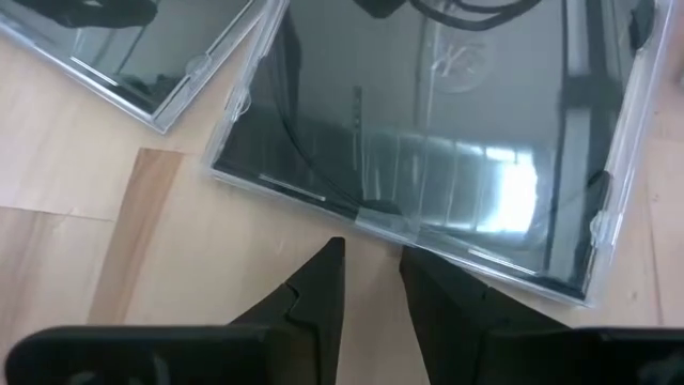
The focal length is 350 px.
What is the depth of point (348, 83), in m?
0.12
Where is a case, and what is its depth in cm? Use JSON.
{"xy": [450, 133], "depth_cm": 12.0}
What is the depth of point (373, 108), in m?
0.12
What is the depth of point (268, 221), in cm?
10.4
